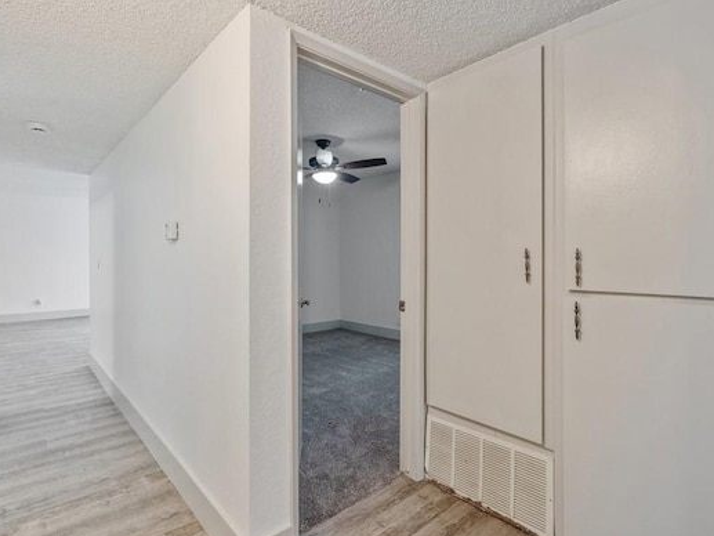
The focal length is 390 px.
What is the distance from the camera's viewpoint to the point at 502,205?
6.08ft

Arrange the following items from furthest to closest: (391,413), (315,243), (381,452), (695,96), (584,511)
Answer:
(315,243), (391,413), (381,452), (584,511), (695,96)

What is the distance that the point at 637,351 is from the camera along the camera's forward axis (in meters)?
1.49

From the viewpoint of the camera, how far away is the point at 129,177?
9.63 ft

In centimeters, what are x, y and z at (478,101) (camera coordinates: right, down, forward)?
(59, -82, 194)

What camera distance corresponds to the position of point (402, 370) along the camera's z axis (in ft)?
7.38

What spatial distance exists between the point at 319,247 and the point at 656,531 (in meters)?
5.63

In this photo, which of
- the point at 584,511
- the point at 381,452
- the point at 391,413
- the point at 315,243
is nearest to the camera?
the point at 584,511

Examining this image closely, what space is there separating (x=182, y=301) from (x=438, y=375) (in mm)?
1429

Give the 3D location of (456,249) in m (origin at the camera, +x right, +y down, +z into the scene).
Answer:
(0.51, -0.10, 2.03)

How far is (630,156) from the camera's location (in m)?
1.49

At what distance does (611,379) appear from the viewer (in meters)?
1.55

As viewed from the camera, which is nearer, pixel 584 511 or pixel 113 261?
pixel 584 511

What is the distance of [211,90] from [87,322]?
7140 millimetres

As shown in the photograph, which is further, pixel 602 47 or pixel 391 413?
pixel 391 413

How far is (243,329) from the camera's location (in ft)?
4.90

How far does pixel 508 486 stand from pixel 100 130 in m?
3.56

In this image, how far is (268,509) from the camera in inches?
59.3

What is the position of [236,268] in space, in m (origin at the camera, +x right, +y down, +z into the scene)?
(-0.49, 0.00, 1.53)

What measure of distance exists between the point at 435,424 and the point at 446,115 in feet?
5.52

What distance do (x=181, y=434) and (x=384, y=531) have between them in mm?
1157

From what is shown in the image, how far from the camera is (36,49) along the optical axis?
1749 mm

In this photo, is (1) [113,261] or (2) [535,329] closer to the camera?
(2) [535,329]
